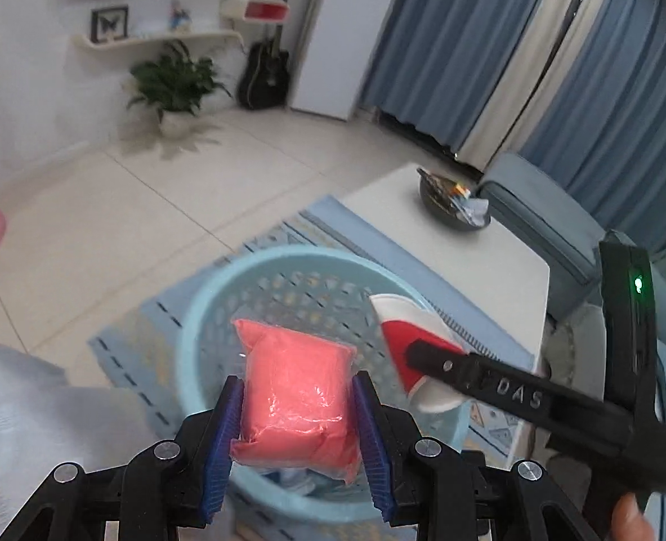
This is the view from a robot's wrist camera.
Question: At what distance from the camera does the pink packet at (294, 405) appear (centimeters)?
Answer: 10.6 cm

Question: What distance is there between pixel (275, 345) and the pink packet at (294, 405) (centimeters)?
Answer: 2.4 cm

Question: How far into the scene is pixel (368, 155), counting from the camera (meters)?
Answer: 2.177 m

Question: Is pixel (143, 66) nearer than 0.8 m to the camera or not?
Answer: no

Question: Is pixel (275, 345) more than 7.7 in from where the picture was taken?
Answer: no

